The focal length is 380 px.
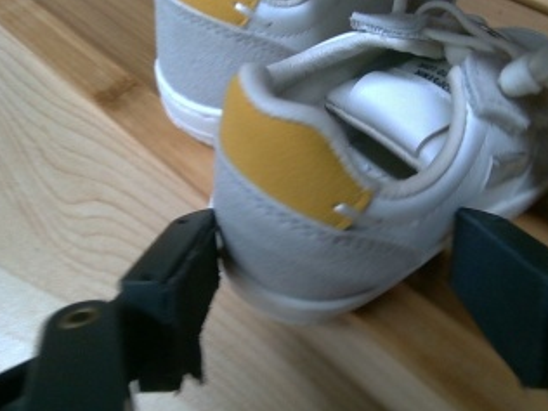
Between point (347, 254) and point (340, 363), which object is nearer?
point (347, 254)

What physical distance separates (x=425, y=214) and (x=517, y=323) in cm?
2.9

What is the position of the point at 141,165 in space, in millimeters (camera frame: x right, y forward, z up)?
(-57, 167, 17)

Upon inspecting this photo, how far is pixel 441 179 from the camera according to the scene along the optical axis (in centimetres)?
8.5

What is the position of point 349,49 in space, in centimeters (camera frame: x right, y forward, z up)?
(1.9, 9.1, 3.8)

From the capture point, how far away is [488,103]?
85 mm

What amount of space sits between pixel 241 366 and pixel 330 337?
1.19 inches

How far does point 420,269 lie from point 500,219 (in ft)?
0.175

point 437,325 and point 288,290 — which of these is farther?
point 437,325

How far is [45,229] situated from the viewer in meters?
0.154

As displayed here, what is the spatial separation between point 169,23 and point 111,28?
0.353 feet

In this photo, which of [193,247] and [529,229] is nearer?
[193,247]

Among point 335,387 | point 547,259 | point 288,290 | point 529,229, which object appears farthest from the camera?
point 529,229

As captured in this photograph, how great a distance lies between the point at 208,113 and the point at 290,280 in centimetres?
8.0

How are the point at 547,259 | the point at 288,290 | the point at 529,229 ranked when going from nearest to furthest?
the point at 547,259 < the point at 288,290 < the point at 529,229

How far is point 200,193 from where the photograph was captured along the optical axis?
0.157 meters

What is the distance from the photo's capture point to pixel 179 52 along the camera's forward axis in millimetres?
131

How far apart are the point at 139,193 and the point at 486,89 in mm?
131

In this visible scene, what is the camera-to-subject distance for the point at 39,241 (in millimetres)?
151

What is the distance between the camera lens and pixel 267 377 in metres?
0.120

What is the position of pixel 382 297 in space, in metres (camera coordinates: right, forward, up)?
(0.038, 0.128, -0.032)

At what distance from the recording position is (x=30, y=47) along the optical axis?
20.9 cm

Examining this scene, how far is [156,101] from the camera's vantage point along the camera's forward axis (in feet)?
0.599
